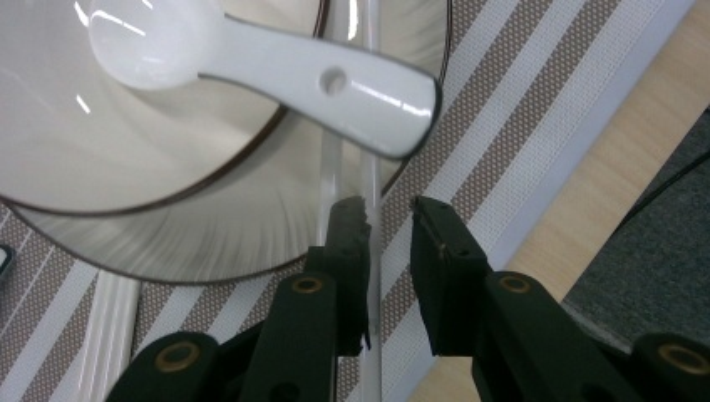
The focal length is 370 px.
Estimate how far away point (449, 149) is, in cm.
15.5
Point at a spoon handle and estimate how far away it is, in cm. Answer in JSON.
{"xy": [364, 94], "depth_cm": 7.1}
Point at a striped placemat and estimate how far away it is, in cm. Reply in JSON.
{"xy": [551, 59], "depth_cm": 15.1}
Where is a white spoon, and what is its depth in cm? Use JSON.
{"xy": [166, 42], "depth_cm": 11.9}
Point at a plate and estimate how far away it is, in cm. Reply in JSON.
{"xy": [238, 230], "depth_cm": 14.4}
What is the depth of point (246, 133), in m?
0.137
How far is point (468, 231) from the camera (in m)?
0.085
